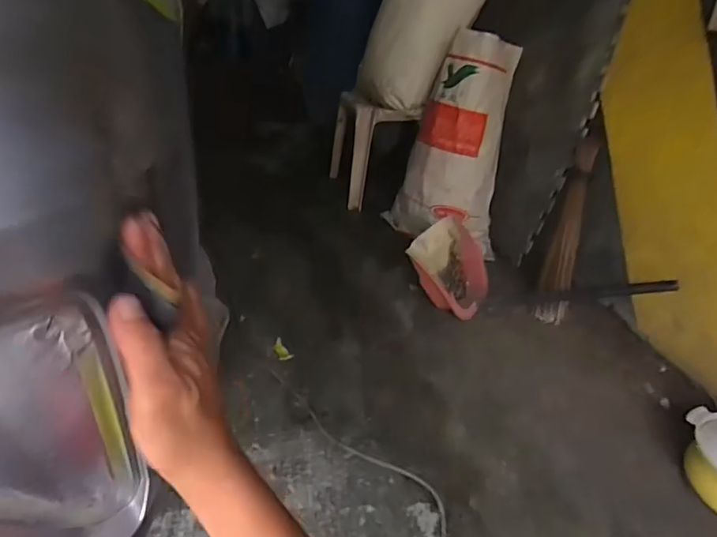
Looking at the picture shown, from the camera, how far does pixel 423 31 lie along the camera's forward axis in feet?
5.754

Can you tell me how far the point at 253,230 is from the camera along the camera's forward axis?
1917 mm

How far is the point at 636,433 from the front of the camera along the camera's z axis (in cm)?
121.9

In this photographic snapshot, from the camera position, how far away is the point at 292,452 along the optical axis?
1068 mm

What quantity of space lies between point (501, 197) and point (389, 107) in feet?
1.747

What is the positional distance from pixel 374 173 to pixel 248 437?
1629 millimetres

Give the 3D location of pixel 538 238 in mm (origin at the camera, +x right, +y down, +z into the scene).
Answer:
(584, -99, 1678)

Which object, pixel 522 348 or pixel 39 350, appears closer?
pixel 39 350

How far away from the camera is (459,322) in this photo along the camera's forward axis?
4.774ft

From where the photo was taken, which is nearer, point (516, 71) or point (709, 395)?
point (709, 395)

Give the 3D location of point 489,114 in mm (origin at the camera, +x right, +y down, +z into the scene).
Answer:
(421, -495, 1664)

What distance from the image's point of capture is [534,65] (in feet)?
5.551

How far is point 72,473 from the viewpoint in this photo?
371 millimetres

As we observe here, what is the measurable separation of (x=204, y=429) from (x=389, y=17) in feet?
6.030

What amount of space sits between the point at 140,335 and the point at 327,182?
2.094 metres

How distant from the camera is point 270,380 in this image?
4.118 feet

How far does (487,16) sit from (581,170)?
69.8 cm

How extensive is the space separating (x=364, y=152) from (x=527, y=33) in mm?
683

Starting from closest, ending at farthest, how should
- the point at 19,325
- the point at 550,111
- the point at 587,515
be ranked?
the point at 19,325 → the point at 587,515 → the point at 550,111

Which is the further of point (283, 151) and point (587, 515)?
point (283, 151)

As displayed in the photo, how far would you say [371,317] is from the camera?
1487mm

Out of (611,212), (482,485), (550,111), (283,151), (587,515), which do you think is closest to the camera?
(587,515)

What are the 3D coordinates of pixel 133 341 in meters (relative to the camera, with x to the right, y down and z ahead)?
(-0.128, 0.042, 0.294)
